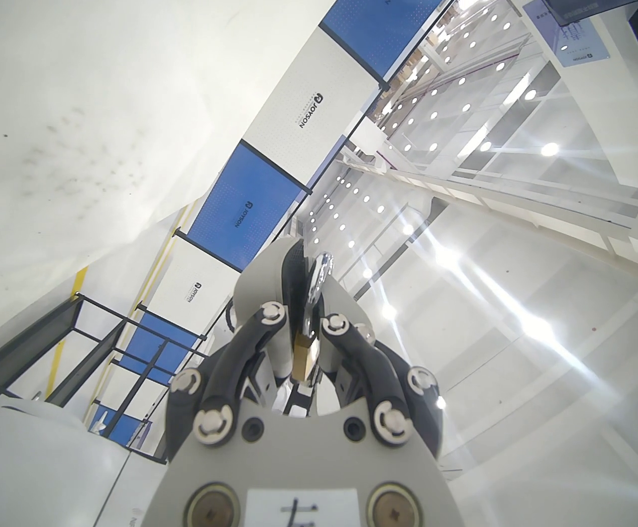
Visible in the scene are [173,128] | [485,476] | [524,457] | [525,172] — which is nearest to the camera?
[173,128]

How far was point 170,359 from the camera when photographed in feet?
13.23

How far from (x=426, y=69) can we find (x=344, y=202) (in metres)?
6.73

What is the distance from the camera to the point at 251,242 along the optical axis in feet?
10.76

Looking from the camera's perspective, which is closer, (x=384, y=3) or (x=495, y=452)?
(x=384, y=3)

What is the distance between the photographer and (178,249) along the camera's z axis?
3.26 m

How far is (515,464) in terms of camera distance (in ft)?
16.80

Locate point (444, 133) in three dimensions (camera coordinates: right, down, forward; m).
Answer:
(4.716, -4.881, 8.950)

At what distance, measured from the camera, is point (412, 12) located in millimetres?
2235

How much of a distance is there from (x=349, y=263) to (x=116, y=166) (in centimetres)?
1004.1

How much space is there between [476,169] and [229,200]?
26.374 ft

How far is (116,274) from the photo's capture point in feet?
7.25

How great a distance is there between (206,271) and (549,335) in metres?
7.51

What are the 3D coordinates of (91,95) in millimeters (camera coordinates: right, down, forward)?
(-130, -96, 122)

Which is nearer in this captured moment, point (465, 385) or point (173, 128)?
point (173, 128)

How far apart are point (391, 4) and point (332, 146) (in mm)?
1448

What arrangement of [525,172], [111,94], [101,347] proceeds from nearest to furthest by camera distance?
1. [111,94]
2. [101,347]
3. [525,172]

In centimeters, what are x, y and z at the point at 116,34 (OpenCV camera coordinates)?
(-10.7, -12.2, 11.0)

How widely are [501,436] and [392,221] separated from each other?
726.0 centimetres

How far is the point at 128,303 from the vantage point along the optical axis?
10.338 feet

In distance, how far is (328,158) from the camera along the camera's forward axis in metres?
2.87

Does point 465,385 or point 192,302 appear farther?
point 465,385

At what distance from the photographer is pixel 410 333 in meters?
7.98
